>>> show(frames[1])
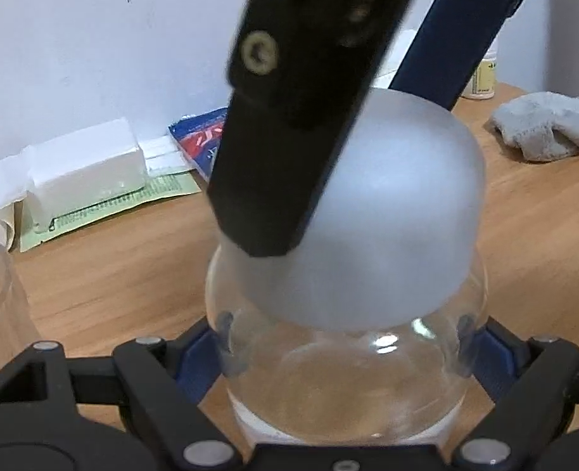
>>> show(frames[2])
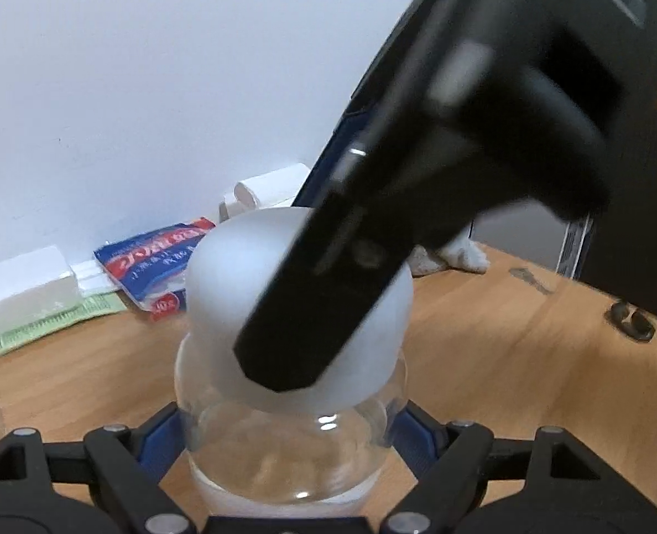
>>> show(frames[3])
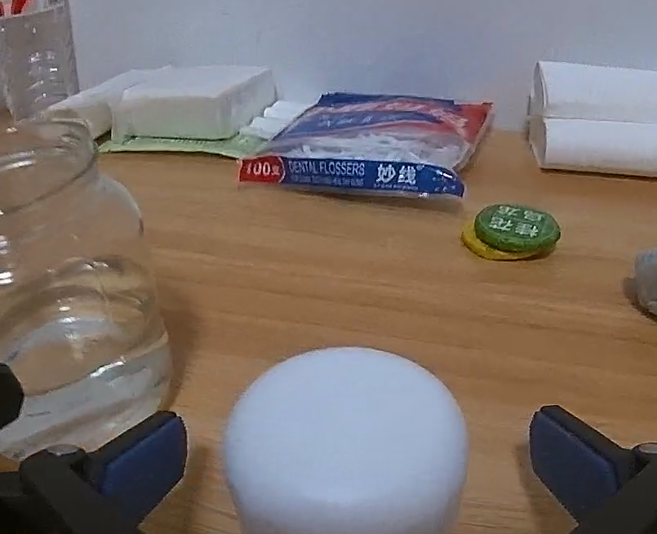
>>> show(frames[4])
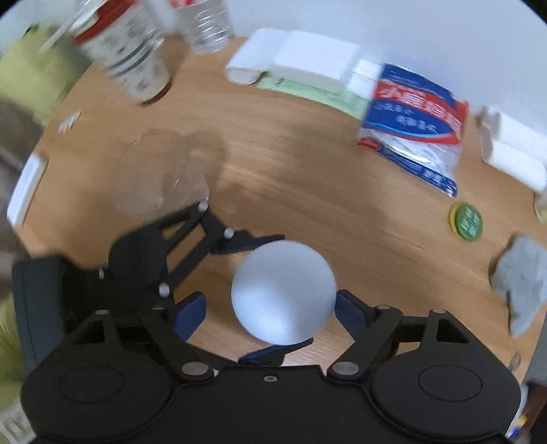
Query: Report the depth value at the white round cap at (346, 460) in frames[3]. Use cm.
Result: 11.6
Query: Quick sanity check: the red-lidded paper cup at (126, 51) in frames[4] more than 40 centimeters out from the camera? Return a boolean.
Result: false
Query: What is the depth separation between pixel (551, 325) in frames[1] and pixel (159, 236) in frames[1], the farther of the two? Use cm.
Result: 10.2
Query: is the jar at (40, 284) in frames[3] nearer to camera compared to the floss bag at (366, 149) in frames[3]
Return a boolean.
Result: true
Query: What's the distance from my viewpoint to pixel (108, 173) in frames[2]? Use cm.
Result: 36.5
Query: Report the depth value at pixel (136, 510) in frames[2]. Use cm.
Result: 5.5
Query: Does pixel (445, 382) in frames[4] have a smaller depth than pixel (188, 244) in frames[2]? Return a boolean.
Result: true
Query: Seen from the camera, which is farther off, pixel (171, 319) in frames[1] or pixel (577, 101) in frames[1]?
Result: pixel (577, 101) in frames[1]
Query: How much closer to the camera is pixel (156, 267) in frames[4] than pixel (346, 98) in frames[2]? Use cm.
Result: 41.3
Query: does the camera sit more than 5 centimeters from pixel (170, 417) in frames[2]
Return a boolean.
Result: true
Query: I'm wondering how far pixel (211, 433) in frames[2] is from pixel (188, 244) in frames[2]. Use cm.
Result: 28.1
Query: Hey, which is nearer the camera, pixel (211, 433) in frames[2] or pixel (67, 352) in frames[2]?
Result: pixel (211, 433) in frames[2]
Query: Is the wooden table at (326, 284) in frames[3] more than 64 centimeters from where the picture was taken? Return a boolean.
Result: false
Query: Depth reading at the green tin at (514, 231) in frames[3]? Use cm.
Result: 26.8
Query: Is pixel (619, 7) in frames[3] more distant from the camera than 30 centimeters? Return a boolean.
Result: true
